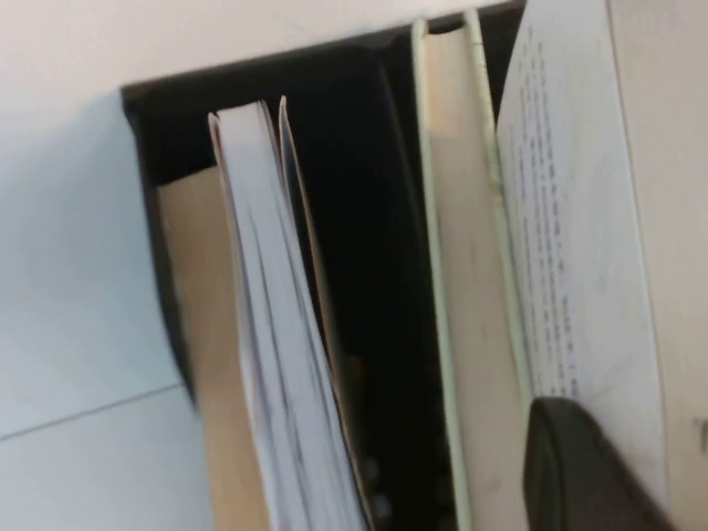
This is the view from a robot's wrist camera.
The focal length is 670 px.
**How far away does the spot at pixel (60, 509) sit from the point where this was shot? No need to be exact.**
0.42 m

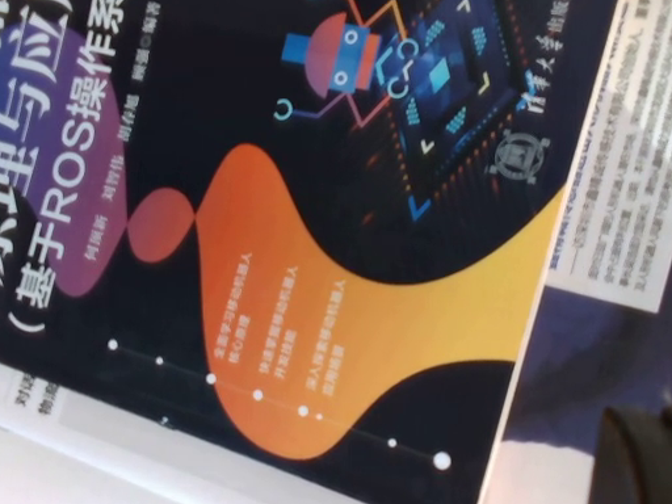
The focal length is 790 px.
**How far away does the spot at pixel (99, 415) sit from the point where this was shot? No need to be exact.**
0.27 m

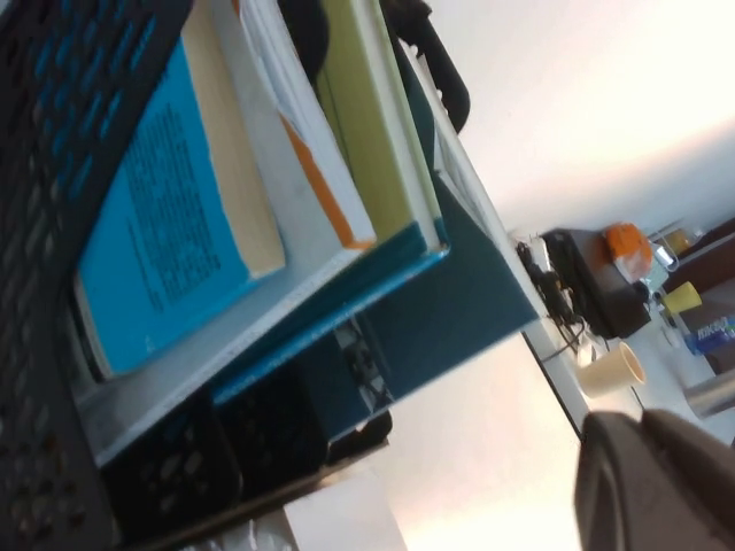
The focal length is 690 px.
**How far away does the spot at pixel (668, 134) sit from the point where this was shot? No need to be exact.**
1.26 m

